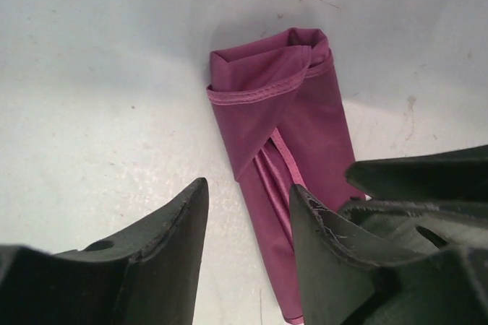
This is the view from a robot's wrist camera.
How far in the gripper's pointing direction does the cloth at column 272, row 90 lie beyond the fingertips? Tell me briefly.
About 5.5 cm, forward only.

Which way, and how far, should the hand shift sideways to be centered on the cloth? Tell me briefly.
Something like 1.4 cm right.

